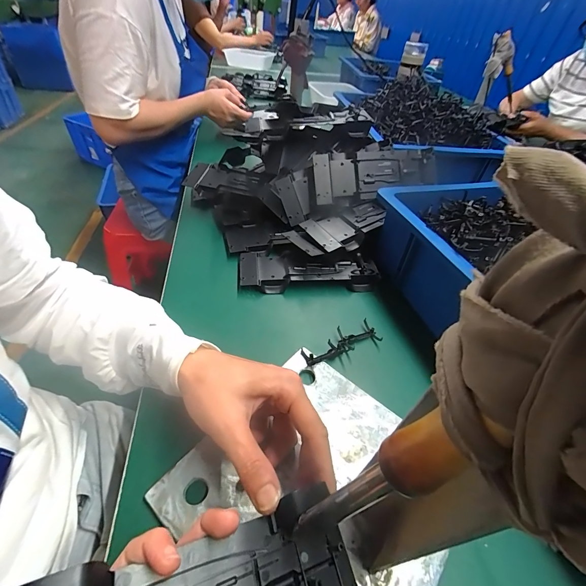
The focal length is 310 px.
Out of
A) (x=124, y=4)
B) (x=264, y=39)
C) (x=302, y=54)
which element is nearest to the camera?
(x=124, y=4)

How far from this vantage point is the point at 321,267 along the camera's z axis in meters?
0.44

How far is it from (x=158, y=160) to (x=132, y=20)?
0.30 metres

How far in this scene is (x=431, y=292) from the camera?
370 mm

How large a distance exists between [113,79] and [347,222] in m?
0.56

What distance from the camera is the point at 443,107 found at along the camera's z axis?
70.3cm

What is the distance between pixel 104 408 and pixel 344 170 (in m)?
0.48

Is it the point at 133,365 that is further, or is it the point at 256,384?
the point at 133,365

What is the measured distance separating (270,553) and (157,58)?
0.90 m

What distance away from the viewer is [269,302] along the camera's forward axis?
16.21 inches

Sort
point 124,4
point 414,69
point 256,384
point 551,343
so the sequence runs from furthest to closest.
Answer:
point 414,69 > point 124,4 > point 256,384 > point 551,343

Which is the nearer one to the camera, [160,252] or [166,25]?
[166,25]

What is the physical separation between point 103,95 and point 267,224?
452mm

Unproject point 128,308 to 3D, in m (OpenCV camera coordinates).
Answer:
(-0.157, 0.015, 0.294)

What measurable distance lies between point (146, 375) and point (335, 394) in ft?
0.59

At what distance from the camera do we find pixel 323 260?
0.43 m

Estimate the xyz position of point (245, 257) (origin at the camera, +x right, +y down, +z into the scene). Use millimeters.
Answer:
(-71, -52, 453)

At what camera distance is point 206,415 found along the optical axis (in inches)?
8.35

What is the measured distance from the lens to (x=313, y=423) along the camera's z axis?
0.23 m

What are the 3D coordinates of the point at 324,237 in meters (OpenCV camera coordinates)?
(0.045, -0.079, 0.440)

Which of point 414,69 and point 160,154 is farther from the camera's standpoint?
point 414,69

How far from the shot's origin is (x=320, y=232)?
446 mm

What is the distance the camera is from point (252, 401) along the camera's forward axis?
22.8 centimetres
